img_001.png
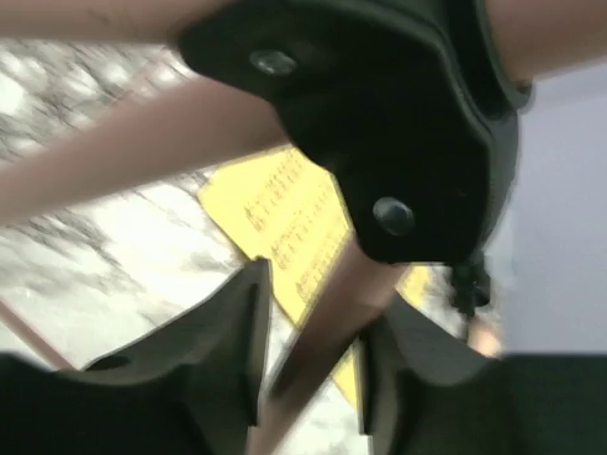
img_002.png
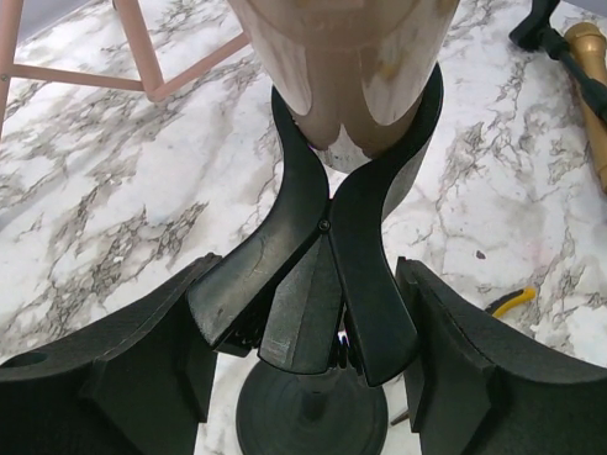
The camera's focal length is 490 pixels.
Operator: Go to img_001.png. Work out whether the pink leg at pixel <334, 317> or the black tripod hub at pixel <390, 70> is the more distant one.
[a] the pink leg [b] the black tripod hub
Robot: a
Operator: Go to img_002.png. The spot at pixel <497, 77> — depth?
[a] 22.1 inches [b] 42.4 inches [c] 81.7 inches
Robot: a
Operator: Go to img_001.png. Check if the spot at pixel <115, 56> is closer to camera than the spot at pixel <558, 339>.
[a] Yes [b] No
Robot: a
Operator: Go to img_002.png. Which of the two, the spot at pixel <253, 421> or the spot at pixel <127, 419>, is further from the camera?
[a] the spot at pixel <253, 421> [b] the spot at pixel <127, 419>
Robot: a
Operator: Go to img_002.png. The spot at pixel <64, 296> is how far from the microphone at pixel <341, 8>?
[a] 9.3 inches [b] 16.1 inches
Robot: b
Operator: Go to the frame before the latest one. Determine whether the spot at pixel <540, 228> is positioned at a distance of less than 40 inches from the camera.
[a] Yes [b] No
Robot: a
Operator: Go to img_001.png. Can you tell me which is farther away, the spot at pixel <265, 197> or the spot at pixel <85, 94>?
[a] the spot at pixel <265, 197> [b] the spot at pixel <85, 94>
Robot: a
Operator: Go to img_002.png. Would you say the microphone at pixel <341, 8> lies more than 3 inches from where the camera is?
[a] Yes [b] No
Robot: b
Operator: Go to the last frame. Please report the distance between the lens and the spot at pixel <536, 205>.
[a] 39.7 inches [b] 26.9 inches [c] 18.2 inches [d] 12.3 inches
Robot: c
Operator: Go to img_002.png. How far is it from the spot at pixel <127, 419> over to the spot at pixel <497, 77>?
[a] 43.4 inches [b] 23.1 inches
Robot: b
